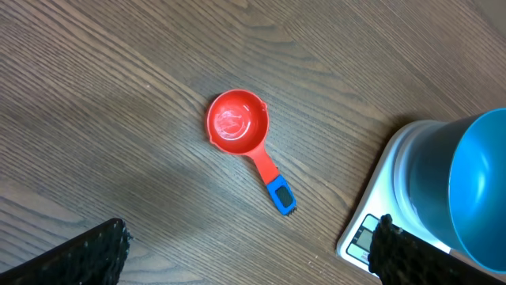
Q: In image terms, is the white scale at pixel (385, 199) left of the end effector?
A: No.
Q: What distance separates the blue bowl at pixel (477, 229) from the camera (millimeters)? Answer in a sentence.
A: From the lens, the blue bowl at pixel (477, 229) is about 314 millimeters away.
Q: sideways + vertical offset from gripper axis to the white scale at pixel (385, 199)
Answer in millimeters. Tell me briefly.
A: Move 161 millimeters right and 126 millimeters down.
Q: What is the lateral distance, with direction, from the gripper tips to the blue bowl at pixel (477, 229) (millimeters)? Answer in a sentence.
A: To line the gripper up with the blue bowl at pixel (477, 229), it needs to move 276 millimeters right.
